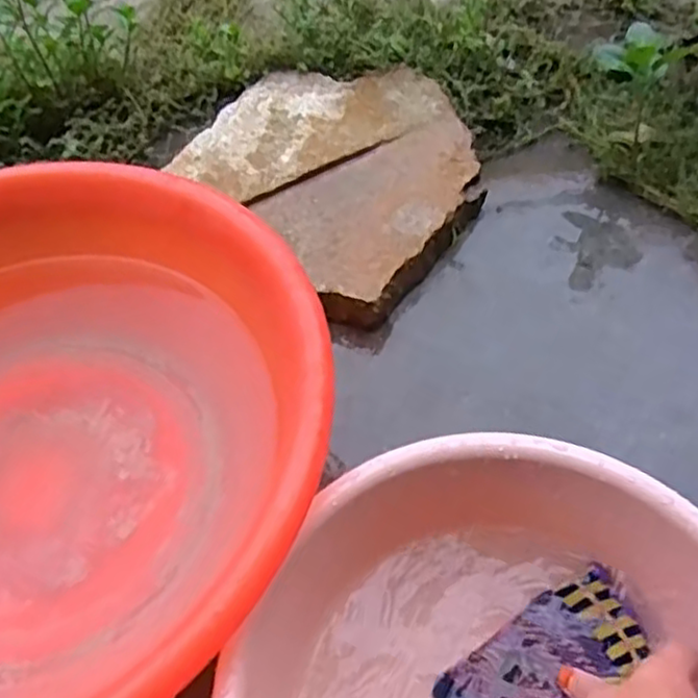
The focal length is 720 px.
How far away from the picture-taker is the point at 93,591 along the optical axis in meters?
0.58

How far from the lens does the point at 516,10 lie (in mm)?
1131

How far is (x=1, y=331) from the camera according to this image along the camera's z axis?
72.5cm

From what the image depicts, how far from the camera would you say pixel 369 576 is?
1.829 feet

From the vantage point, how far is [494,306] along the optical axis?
795mm

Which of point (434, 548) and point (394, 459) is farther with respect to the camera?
point (434, 548)

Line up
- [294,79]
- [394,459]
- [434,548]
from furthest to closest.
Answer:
[294,79] → [434,548] → [394,459]

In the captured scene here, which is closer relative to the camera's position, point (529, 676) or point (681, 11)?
point (529, 676)

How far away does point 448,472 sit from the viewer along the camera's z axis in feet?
1.74

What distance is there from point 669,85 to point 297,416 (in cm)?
83.1

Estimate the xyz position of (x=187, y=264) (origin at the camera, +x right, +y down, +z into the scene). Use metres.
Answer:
(-0.151, -0.079, 0.673)

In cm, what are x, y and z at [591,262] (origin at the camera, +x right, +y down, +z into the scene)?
(27.9, -10.0, 83.4)

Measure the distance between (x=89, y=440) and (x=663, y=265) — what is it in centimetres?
64.1

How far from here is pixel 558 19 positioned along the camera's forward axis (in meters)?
1.13

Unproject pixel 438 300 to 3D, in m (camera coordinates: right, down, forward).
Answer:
(0.099, -0.054, 0.803)

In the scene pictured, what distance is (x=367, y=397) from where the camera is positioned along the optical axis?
71.0 cm

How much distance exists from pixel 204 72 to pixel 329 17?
0.651 ft

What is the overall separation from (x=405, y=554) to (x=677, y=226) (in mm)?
542

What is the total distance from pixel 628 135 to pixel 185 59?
24.95 inches

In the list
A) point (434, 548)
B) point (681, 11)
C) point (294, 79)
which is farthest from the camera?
point (681, 11)

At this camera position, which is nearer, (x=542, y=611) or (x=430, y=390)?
(x=542, y=611)

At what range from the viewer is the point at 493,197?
0.90 meters

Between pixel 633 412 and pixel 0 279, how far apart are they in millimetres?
637
